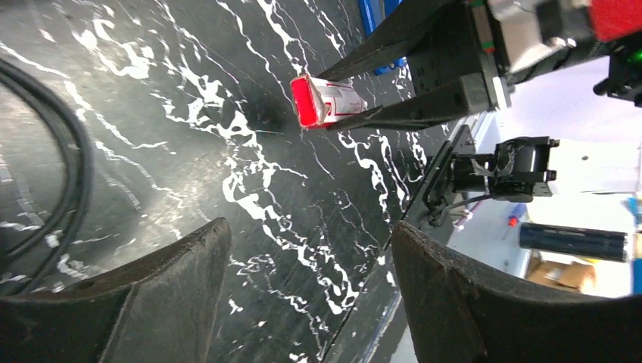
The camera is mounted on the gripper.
The surface at (188, 138) — depth?
=> 0.242 m
How much depth separates the surface at (411, 32) from the surface at (463, 145)?
=> 0.372 m
which is deeper the surface at (241, 72) or the surface at (78, 187)
=> The surface at (241, 72)
depth check: the surface at (423, 44) beyond the surface at (547, 100)?
=> Nope
The surface at (463, 145) is how far from the surface at (411, 32)?
=> 0.424 m
